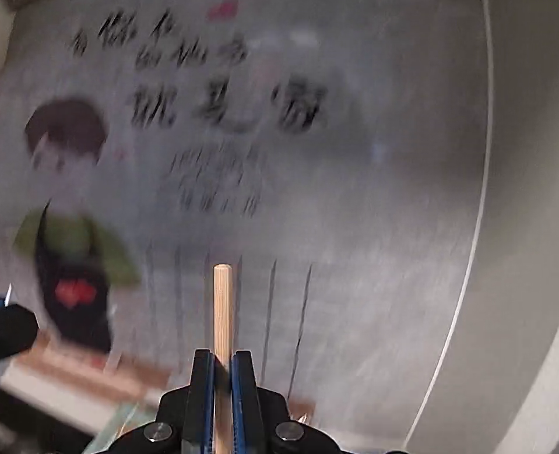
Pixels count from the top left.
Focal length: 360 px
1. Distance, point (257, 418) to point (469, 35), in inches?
About 15.6 in.
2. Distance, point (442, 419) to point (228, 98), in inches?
About 16.9 in.
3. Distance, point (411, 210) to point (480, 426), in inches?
About 8.9 in.
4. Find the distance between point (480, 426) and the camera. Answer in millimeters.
The depth is 240 mm.
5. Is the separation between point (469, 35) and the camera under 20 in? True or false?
true
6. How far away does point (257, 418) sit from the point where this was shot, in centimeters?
Maybe 8.4 cm.
